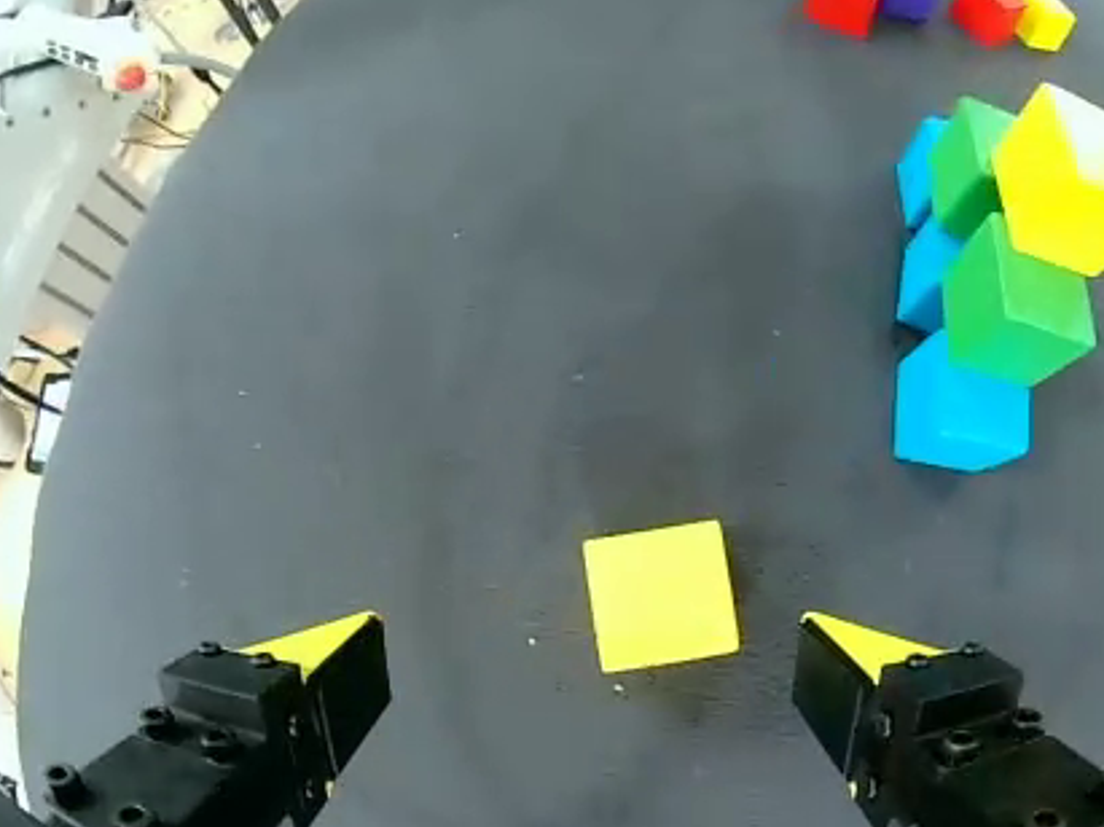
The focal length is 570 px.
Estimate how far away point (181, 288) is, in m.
0.182
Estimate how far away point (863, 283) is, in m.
0.164
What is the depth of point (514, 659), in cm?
14.2
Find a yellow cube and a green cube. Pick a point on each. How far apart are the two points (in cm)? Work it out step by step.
Yellow cube: at (662, 602), depth ≈ 11.5 cm
Green cube: at (1019, 323), depth ≈ 9.9 cm
Gap across the image ≈ 9.8 cm
Depth gap = 11.5 − 9.9 = 1.6 cm
Straight-line distance = √(gap across the image² + depth gap²) = √(9.8² + 1.6²) = 9.9 cm
